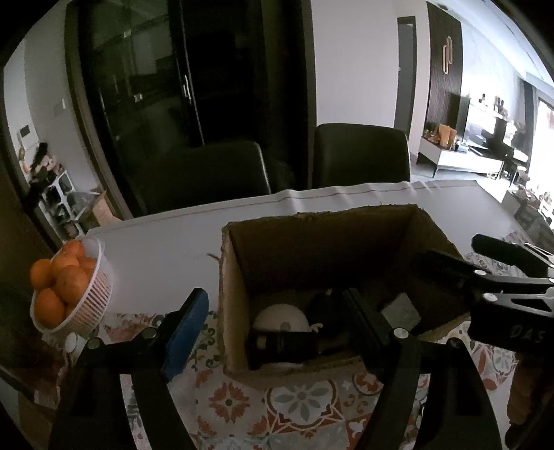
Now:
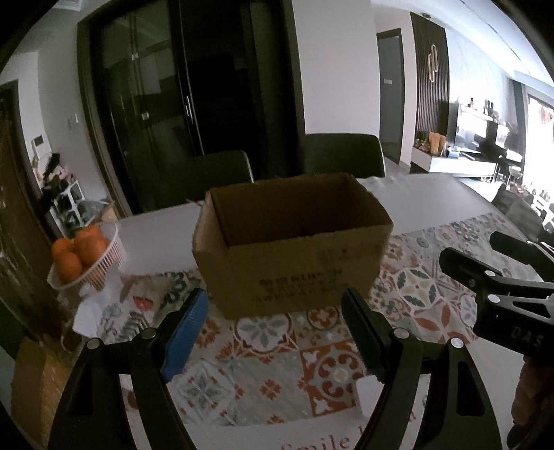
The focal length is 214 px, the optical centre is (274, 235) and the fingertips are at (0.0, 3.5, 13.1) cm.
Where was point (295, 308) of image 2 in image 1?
[339, 373]
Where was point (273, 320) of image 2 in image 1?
[314, 388]
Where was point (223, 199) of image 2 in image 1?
[247, 241]
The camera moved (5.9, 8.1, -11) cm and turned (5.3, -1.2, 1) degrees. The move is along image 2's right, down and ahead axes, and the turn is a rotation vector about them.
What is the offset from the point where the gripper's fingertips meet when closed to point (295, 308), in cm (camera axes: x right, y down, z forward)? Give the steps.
Same point in image 1: (339, 373)
Lens distortion: too large to triangulate
Depth: about 30.0 cm
Right of the camera: about 3.0 cm
Down from the camera: about 10.8 cm
From the fingertips = (right, down, depth) - fingertips = (3.0, 10.8, 30.0) - (0.0, 3.5, 13.1) = (3.0, 7.3, 16.9) cm
Between the fingers? no
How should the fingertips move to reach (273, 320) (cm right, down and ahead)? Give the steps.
Same point in image 1: (314, 388)
Lens distortion: too large to triangulate
Depth: about 30.3 cm
Right of the camera: about -0.2 cm
Down from the camera: about 12.8 cm
From the fingertips = (right, down, depth) - fingertips = (-0.2, 12.8, 30.3) - (0.0, 3.5, 13.1) = (-0.2, 9.3, 17.2) cm
Between the fingers? no
